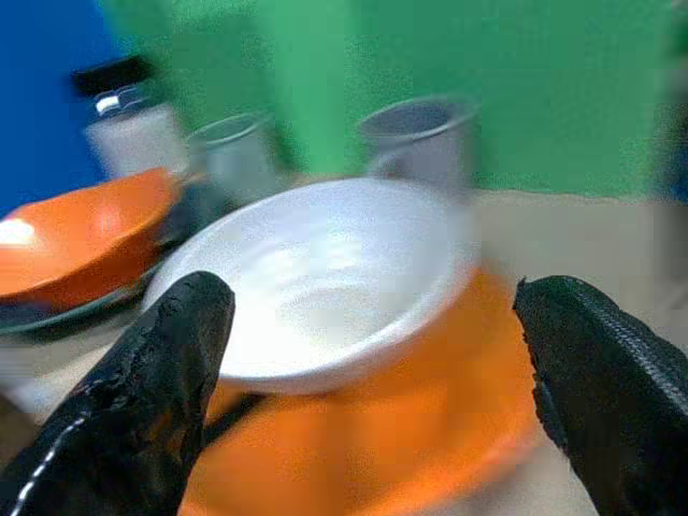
What's the depth to pixel x=530, y=213? (in inches) Just the number.
13.6
Tell me how far into the scene pixel x=503, y=212 sits, measured from the camera. (in inches) Just the number.
13.9
nearer the camera? pixel x=177, y=341 or pixel x=155, y=252
pixel x=177, y=341
Does pixel x=141, y=132 fall at a range of less than 10 inches from the camera? Yes or no?
No
How far apart are pixel x=177, y=341 and pixel x=155, y=252 in real space, point to point? (in inches) Just the number.
12.1
I'd like the distance from the camera to pixel x=171, y=456. (in inches) Just the number.
2.7
distance camera pixel x=577, y=332
(in inches) Just the number.
3.1
